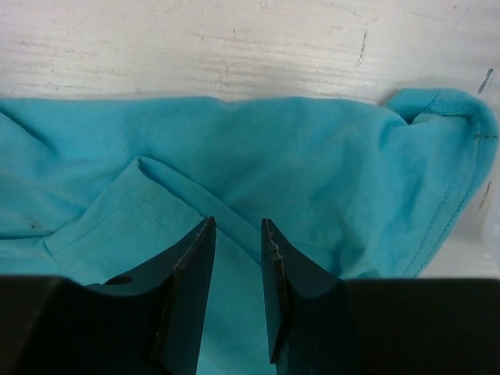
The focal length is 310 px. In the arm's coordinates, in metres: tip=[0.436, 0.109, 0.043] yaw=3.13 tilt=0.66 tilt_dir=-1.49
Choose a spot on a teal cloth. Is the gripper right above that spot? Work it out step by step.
Teal cloth: pixel (367, 185)
Going straight down, the gripper lands at: (240, 215)
Error right in the image ≈ 0.061 m
Error up in the image ≈ 0.022 m
Image right, in the arm's axes = (cos(yaw), sin(yaw)) = (cos(3.13), sin(3.13)) = (-1.000, 0.012)
Image up, in the arm's axes = (-sin(yaw), cos(yaw)) = (-0.012, -1.000)
Move = error right · image right + error up · image up = 0.061 · (-1.000, 0.012) + 0.022 · (-0.012, -1.000) = (-0.061, -0.021) m
New position = tip + move = (0.436, 0.109) + (-0.061, -0.021) = (0.375, 0.088) m
Length of the move = √((-0.061)² + (-0.021)²) = 0.065 m
Lined up (within 0.02 m)? 0.065 ≥ 0.02, so no
